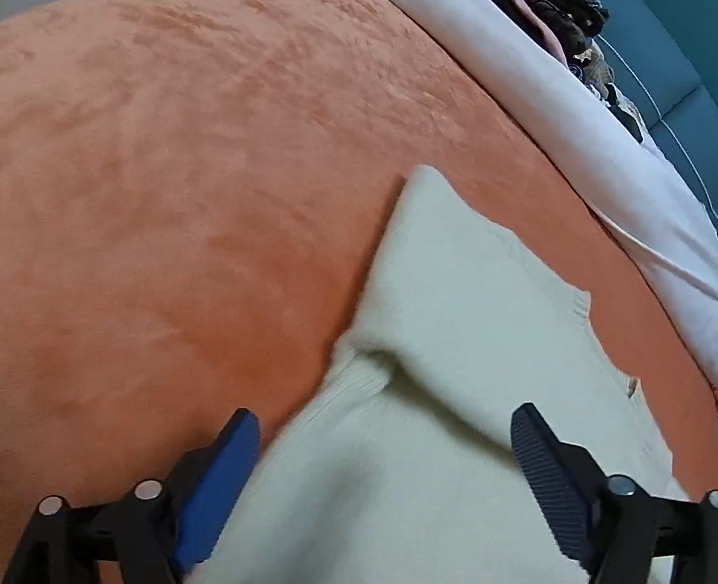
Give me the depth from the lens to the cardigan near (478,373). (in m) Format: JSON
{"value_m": 0.193}
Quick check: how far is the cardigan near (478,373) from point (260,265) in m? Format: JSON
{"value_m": 0.122}
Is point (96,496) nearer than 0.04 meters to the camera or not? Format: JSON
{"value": false}
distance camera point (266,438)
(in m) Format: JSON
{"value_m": 0.133}
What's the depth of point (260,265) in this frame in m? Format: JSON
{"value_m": 0.168}
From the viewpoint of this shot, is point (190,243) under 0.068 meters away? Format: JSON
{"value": false}
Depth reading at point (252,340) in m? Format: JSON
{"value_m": 0.149}
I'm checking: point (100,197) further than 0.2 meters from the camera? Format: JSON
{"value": false}
